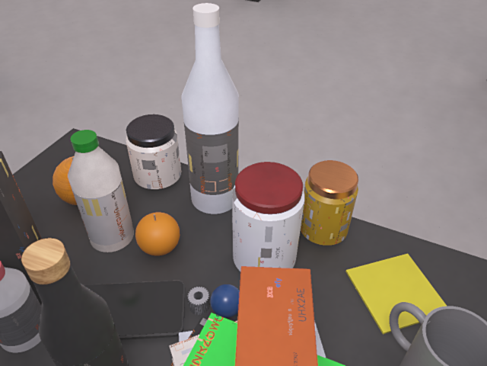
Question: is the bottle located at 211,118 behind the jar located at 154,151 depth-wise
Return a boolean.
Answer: false

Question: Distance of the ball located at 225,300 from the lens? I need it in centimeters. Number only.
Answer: 52.0

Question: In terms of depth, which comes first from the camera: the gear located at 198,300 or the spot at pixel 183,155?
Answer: gear located at 198,300

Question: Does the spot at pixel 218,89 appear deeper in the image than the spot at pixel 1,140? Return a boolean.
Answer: false

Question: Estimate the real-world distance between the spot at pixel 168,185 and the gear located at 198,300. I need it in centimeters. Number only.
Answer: 23.6

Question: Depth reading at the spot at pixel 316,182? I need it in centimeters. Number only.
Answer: 57.1

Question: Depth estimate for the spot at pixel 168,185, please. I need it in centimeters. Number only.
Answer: 71.2

